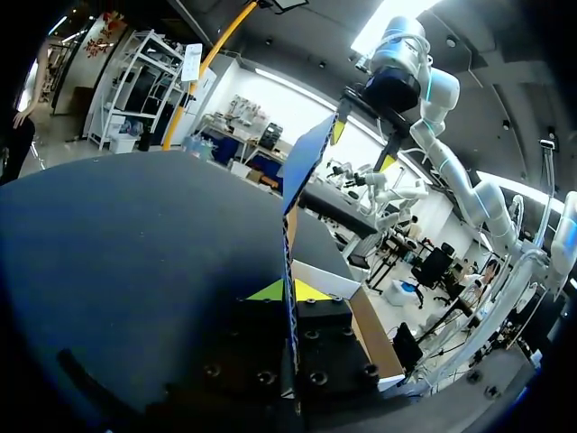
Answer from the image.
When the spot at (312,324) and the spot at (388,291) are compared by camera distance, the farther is the spot at (388,291).
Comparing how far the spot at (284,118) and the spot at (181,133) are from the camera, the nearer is the spot at (181,133).
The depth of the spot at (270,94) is 429 cm.
